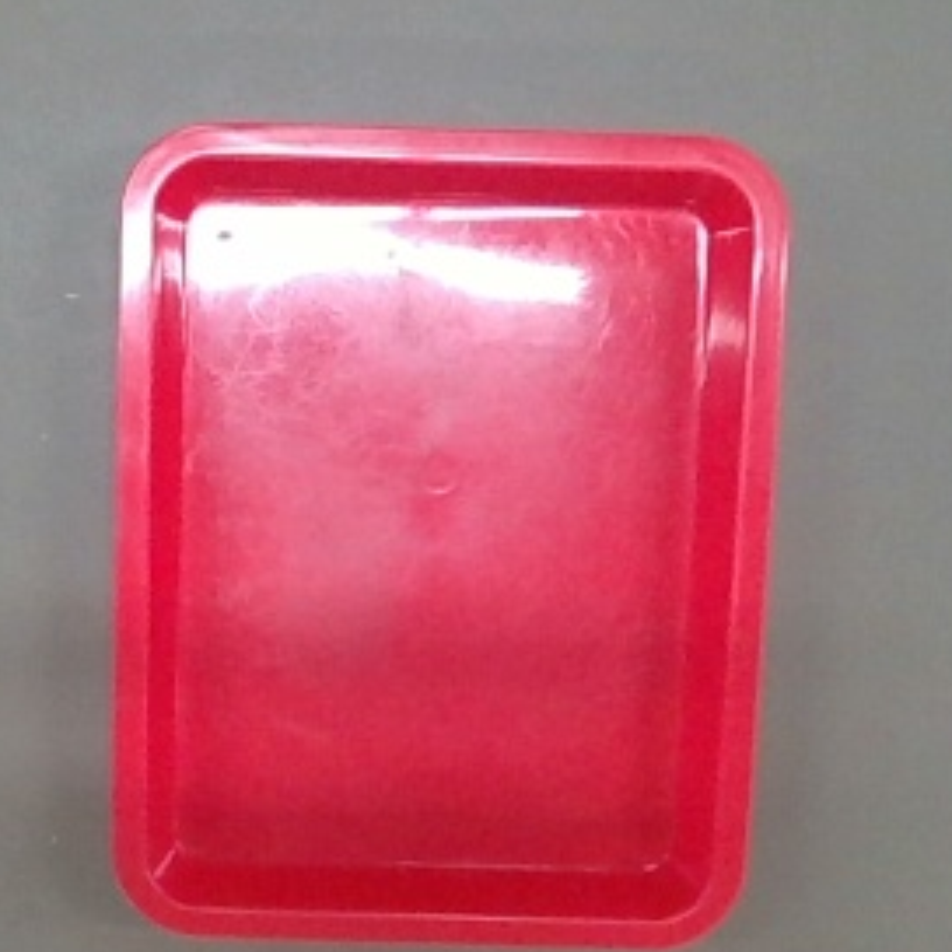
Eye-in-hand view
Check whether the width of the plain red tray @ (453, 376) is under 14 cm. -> Nope.
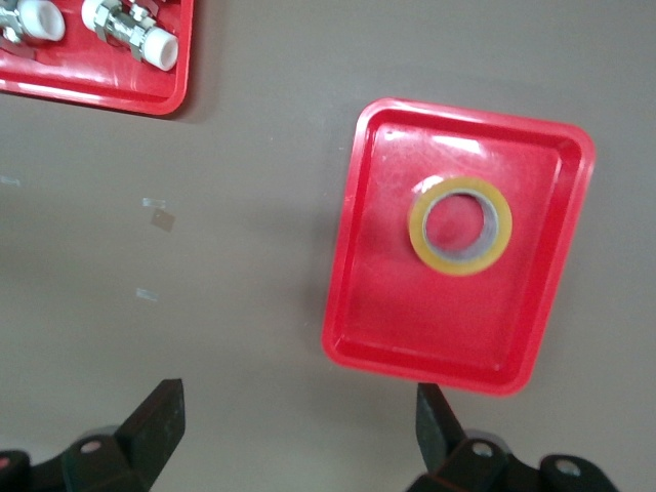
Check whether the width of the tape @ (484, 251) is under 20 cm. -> Yep.
